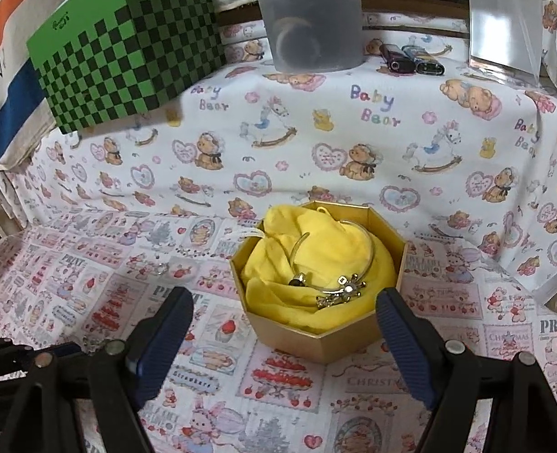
Say the depth of the point at <208, 74>. I need it in centimeters. Answer in a sentence. The range from the camera to the point at <208, 74> is 24.8 cm.
So how far away from us is the point at <180, 71> in this picture? I need it in centimeters. Answer in a sentence. The depth of the point at <180, 71> is 20.6 cm.
How far are the point at <279, 378> and the point at <183, 327> from each other? I need it in centimeters. Answer in a sentence. The direct distance between the point at <279, 378> and the point at <183, 327> works out to 10.0 cm.
Between the point at <157, 194> and the point at <180, 71>, what's the distance? I need it in centimeters. Answer in a sentence. Going straight from the point at <157, 194> to the point at <180, 71> covers 14.6 cm.
Which is nearest the camera out of the point at <279, 378> and the point at <370, 432>? Answer in a sentence. Of the point at <279, 378> and the point at <370, 432>, the shallower in depth is the point at <370, 432>.
Compare the point at <157, 194> with the point at <183, 327>: which one is closer to the camera? Answer in a sentence. Between the point at <157, 194> and the point at <183, 327>, the one that comes first in depth is the point at <183, 327>.
